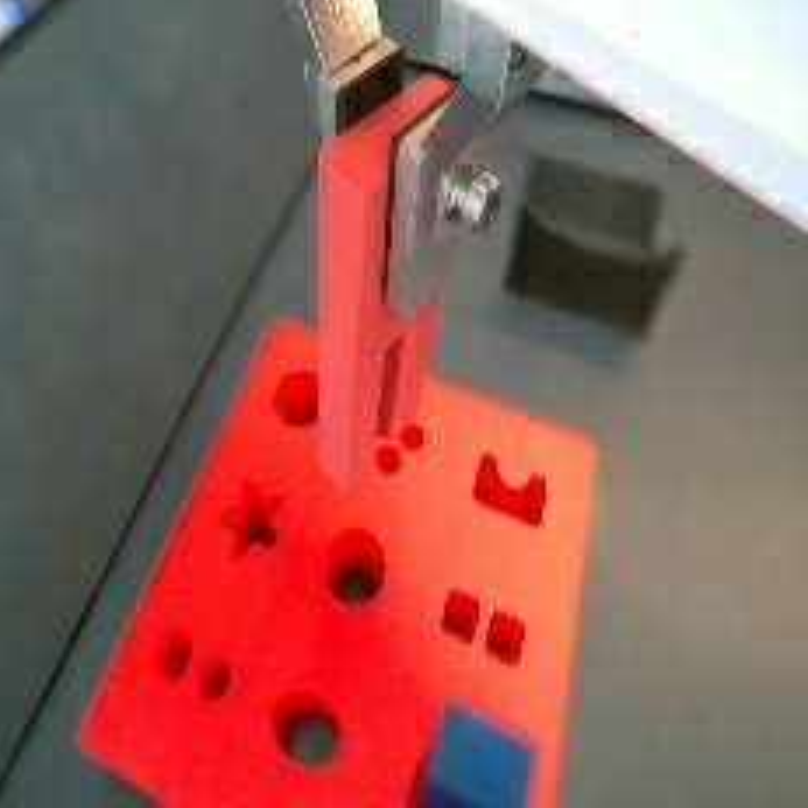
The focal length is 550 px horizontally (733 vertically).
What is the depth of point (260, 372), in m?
0.38
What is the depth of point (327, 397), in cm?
17.2
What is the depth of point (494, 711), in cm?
27.9
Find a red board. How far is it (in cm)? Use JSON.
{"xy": [239, 627], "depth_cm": 30.1}
